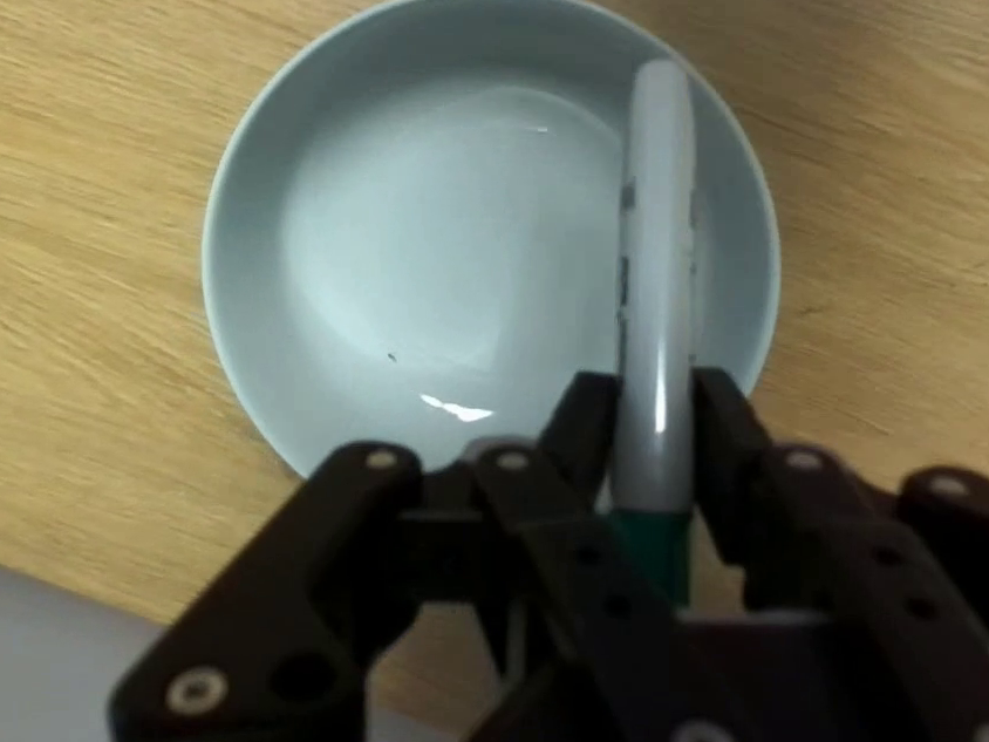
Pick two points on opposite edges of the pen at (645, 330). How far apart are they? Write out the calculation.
Physical span ~ 1.3 cm
Edge pixels: (619, 330), (691, 331)
Span in pixels = sqrt((691 - 619)**2 + (331 - 330)**2) = 72 px
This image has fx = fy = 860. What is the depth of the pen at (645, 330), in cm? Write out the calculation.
Distance = focal length * physical span / span in pixels = 860 * 1.3 / 72 = 15.5 cm
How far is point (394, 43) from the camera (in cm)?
27.5
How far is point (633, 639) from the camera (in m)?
0.083
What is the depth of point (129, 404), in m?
0.368
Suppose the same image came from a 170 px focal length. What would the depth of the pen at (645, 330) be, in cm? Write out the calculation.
Distance = focal length * physical span / span in pixels = 170 * 1.3 / 72 = 3.1 cm
